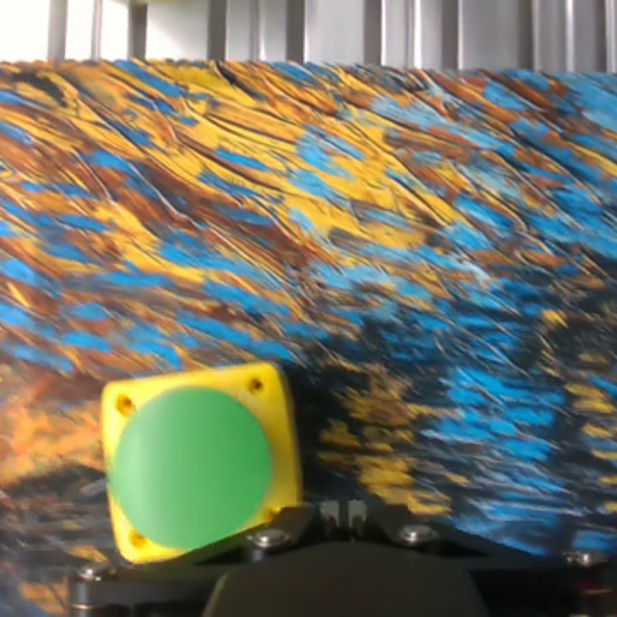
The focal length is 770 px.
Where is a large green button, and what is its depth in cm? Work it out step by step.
Location: (191, 468)
Edges: (119, 503), (262, 432)
Apparent span = √((262 - 119)² + (503 - 432)²) = 160 px
Physical span ≈ 5.8 cm
Distance from the camera = focal length · physical span / apparent span = 770 · 5.8 / 160 = 27.9 cm
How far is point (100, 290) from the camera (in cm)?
38.0
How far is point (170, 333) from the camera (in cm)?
37.9
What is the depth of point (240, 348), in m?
0.38
